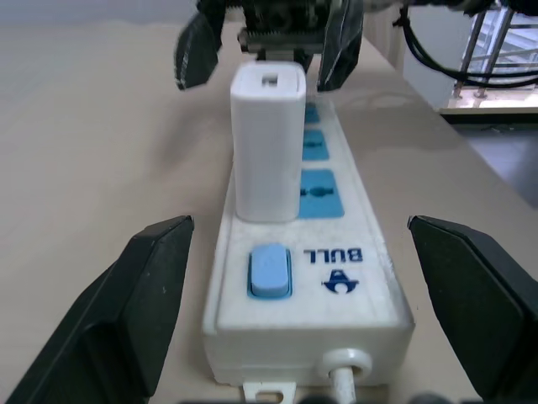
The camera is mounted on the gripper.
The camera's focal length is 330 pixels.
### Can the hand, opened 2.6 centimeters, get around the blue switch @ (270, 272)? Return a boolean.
True

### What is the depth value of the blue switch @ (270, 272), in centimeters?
10.6 centimeters

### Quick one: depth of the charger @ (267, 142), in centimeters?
11.0 centimeters

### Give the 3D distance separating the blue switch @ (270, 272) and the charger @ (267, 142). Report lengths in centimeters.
4.2 centimeters

